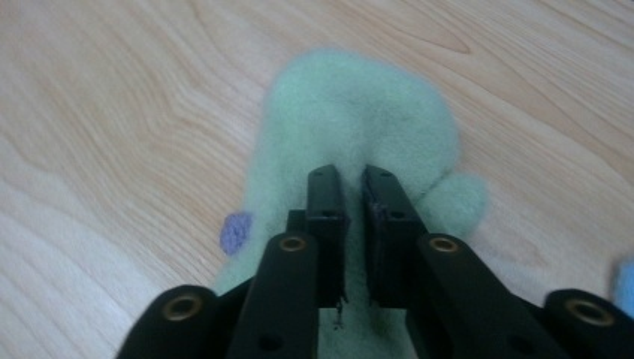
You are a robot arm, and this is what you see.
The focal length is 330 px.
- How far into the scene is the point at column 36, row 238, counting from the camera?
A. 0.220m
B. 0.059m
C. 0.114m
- C
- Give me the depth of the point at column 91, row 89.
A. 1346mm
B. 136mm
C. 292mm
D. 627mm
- B
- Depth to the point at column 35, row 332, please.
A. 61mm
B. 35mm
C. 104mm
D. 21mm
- C
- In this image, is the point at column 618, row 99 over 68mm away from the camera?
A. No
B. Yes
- B
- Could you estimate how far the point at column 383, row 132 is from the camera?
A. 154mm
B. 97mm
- B
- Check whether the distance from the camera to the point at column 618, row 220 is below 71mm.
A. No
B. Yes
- A
